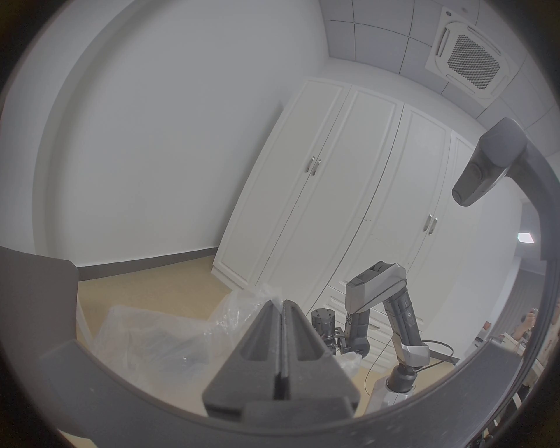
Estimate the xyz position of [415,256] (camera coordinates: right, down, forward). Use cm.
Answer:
(78.9, 18.8, 67.9)

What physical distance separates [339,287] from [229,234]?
0.832 m

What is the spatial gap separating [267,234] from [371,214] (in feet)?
2.129

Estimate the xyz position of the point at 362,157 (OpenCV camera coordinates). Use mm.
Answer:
(498, -398, 793)

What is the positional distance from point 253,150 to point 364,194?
95.7 centimetres

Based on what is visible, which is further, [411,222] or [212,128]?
[212,128]

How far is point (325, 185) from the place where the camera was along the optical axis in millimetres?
866

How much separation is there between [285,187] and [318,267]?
21.03 inches

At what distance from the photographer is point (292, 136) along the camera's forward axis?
3.070 ft

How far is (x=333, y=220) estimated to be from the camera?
0.850 meters

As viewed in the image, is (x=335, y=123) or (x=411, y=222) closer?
(x=411, y=222)

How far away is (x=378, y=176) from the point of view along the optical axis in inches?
30.03

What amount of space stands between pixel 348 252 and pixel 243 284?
2.459 ft

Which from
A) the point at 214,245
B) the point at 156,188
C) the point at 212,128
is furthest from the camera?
the point at 214,245

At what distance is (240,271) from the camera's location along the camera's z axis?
104.9 centimetres

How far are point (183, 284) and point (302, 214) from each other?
36.12 inches

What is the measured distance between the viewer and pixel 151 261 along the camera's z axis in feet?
2.645

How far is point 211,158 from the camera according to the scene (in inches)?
35.70

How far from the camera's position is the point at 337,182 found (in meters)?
0.843

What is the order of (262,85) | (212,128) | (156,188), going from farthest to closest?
(262,85), (212,128), (156,188)

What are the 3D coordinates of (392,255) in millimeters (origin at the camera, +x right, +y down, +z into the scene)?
(645, 176, 730)

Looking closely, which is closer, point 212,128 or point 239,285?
point 212,128

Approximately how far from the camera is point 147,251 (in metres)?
0.755
